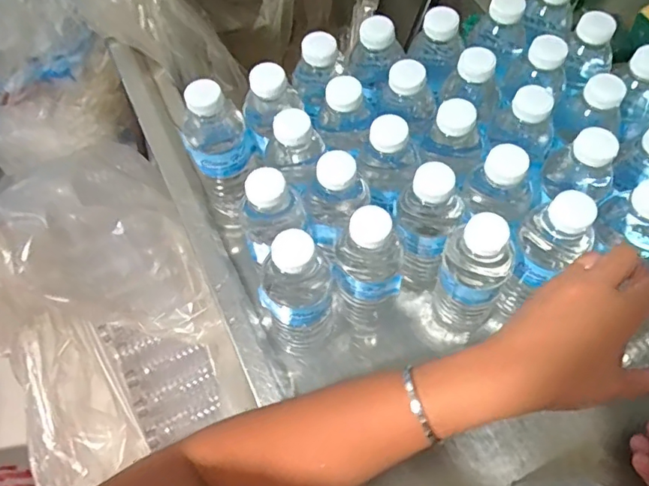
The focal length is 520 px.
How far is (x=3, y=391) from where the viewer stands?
4.864 feet

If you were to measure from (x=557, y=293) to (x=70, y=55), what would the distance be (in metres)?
1.18

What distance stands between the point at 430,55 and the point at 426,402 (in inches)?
12.77

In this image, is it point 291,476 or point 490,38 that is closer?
point 291,476

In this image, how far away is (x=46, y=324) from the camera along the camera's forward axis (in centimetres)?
85.2

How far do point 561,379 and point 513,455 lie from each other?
17.8cm

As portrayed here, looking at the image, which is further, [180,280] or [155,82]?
[180,280]

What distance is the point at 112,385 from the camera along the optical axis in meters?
0.90

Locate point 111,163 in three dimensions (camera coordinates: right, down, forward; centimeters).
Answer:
(-35.8, -13.4, 88.3)

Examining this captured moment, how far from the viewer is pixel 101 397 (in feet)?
2.92

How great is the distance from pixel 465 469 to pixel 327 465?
7.11 inches

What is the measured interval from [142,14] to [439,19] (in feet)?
1.25

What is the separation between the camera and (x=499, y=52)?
0.48 meters

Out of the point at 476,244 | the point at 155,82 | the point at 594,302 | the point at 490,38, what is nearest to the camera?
the point at 594,302

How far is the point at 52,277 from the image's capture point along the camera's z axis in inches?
28.54

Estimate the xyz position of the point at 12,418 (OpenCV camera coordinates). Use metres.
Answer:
(-0.855, 0.484, 1.447)

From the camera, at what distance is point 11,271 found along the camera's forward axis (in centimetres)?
70.4

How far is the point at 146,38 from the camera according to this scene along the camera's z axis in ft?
2.17

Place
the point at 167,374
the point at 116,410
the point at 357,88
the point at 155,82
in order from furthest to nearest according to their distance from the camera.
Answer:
1. the point at 167,374
2. the point at 116,410
3. the point at 155,82
4. the point at 357,88

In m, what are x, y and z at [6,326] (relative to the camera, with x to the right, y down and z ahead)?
(-0.466, 0.123, 0.774)

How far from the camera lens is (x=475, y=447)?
0.46m

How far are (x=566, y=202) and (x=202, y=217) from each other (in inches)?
14.67

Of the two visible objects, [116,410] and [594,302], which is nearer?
[594,302]
